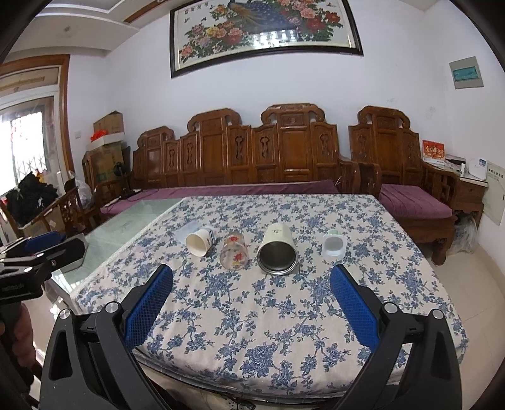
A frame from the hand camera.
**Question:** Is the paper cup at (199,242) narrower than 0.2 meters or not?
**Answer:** Yep.

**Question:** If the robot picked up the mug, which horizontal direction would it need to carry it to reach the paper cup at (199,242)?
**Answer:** Left.

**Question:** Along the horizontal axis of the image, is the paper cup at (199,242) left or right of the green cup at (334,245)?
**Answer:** Left.

